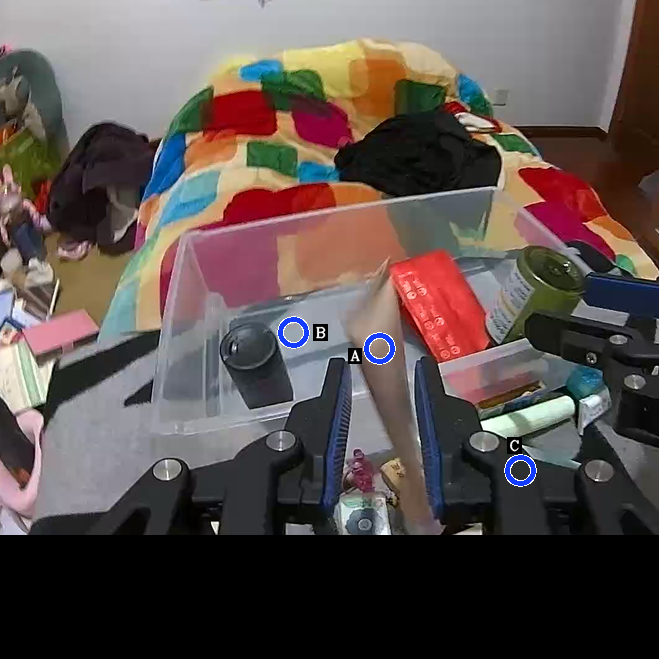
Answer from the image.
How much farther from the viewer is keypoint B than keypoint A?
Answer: Roughly 0.16 m
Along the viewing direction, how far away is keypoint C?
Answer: Roughly 0.06 m
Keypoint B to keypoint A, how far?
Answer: Roughly 0.17 m
